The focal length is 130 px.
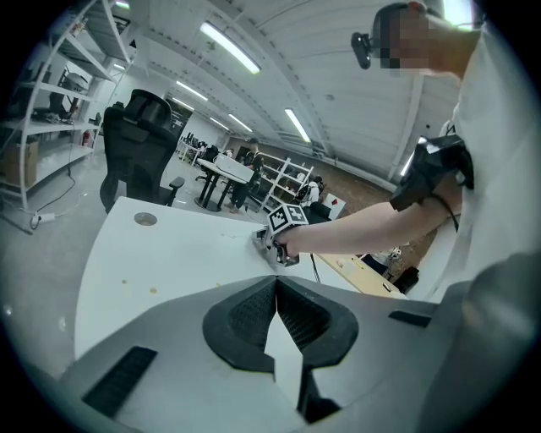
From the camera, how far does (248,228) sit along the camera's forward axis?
536 mm

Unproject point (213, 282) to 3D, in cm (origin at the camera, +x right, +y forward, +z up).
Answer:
(-11.6, 21.6, -13.3)

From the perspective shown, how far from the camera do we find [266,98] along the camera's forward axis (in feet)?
8.848

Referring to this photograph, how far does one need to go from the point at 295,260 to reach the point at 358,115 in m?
2.827

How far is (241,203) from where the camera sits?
293.9 centimetres

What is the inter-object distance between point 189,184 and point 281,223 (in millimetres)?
3311

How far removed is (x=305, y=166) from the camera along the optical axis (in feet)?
14.040

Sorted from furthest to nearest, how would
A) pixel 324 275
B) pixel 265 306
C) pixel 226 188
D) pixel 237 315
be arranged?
pixel 226 188, pixel 324 275, pixel 265 306, pixel 237 315

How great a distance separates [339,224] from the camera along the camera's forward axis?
0.256 meters

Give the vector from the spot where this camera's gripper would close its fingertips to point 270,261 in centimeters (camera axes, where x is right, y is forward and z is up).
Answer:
(-1.8, 28.2, -9.8)

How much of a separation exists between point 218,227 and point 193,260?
0.612ft

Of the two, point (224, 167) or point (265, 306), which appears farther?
point (224, 167)

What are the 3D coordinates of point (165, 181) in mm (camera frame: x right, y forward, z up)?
(-2314, 2207, 708)

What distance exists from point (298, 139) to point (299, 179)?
143.7 cm

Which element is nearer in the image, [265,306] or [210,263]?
[265,306]

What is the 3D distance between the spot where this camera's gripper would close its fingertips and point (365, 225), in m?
0.212

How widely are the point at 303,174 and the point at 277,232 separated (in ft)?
12.879

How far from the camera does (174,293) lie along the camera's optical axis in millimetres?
151

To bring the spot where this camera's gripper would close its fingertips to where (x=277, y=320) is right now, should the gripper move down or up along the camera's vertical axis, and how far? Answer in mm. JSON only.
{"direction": "down", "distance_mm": 155}

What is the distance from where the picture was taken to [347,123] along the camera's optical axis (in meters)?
2.150

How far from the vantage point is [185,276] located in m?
0.192

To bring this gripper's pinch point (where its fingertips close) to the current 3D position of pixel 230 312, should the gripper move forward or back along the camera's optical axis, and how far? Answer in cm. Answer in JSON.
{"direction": "back", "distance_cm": 5.4}

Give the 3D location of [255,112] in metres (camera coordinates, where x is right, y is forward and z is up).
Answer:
(-0.553, 3.343, 3.208)

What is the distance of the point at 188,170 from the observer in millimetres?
3818

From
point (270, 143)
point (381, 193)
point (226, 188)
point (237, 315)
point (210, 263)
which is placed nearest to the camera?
point (237, 315)

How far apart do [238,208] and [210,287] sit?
9.447ft

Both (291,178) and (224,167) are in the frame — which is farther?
(291,178)
